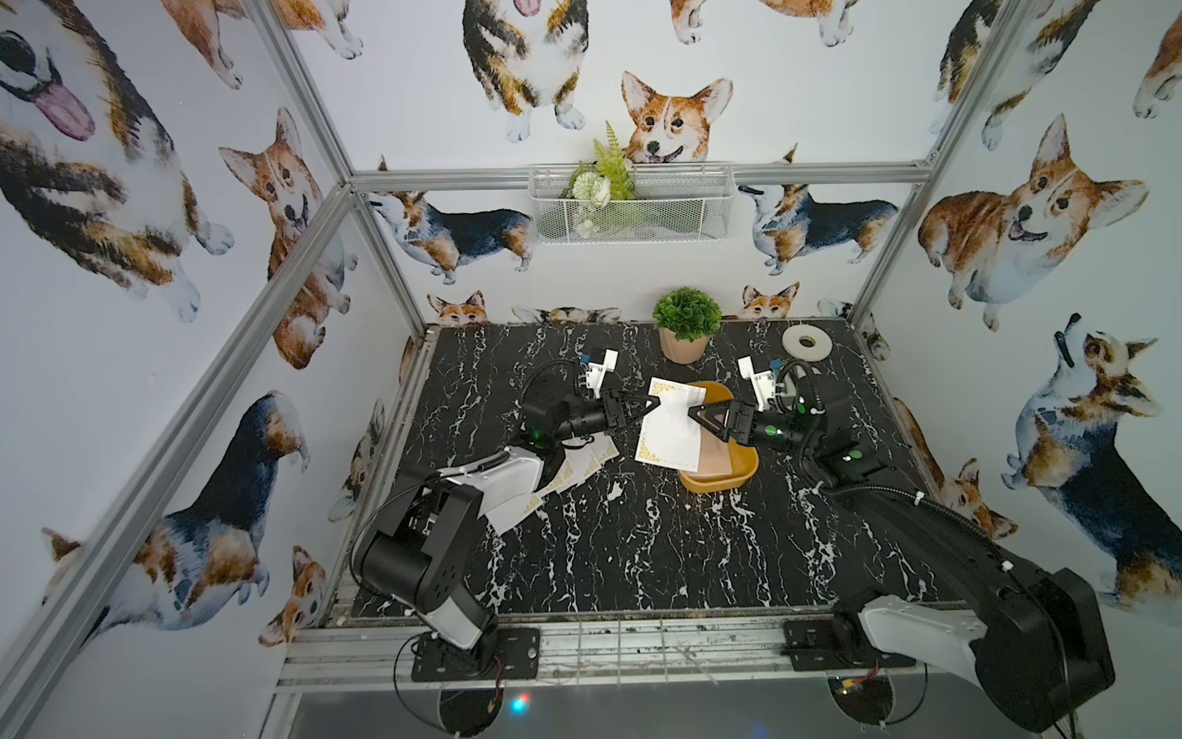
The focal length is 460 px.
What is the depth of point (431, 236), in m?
1.063
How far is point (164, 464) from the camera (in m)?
0.522
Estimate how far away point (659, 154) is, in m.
0.932
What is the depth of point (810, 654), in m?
0.745
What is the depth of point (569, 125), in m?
0.884
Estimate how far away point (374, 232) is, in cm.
101.5
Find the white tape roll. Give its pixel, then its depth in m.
(791, 338), 1.210 m
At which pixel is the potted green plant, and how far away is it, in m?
(685, 318), 1.013 m
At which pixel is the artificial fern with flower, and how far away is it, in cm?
(593, 186), 83.7 cm
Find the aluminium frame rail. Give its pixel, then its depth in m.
(361, 172), 0.938 m
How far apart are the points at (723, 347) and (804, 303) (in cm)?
27.5
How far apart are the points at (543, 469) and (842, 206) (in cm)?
86.7
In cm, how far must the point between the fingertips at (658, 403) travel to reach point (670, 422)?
3.9
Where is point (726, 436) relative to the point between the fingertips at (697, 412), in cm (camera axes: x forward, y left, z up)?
-8.9, -2.8, -2.5
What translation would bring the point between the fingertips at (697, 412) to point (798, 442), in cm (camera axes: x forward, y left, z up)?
-10.2, -12.8, -3.2
